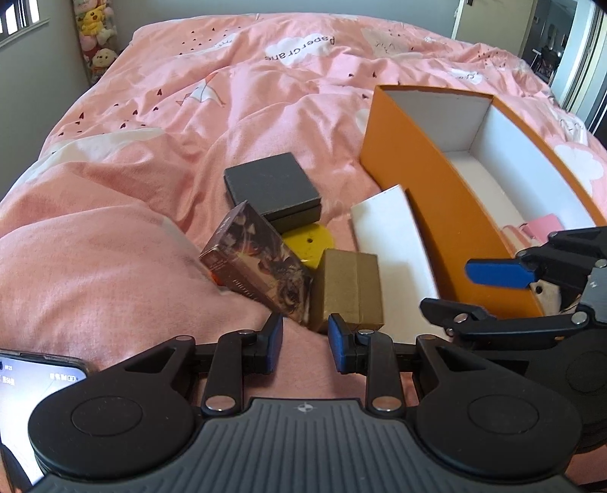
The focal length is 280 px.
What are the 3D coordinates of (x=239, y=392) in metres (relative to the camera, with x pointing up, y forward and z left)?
(-0.036, 0.065, 0.017)

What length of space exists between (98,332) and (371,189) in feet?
0.978

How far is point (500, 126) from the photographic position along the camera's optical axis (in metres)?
0.316

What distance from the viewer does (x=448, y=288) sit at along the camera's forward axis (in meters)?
0.236

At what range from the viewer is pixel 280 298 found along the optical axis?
0.207 m

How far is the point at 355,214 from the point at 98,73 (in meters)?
2.042

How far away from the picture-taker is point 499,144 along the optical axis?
1.087ft

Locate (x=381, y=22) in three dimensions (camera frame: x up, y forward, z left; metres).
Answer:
(0.927, 0.824, -0.310)

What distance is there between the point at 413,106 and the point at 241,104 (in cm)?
24.3

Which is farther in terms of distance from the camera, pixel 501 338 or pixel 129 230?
pixel 129 230

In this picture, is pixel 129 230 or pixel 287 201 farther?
pixel 287 201

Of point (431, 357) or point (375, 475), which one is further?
point (431, 357)

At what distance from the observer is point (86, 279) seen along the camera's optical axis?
0.104 meters

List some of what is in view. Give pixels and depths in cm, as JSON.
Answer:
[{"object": "gold box", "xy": [346, 290], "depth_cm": 19.8}, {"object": "patterned carton", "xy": [257, 262], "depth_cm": 20.0}]

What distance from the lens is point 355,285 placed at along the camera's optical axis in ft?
0.658

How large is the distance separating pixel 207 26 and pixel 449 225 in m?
1.014

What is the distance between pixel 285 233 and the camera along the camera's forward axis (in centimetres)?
26.6

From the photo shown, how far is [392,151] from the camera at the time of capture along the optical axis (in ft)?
0.911
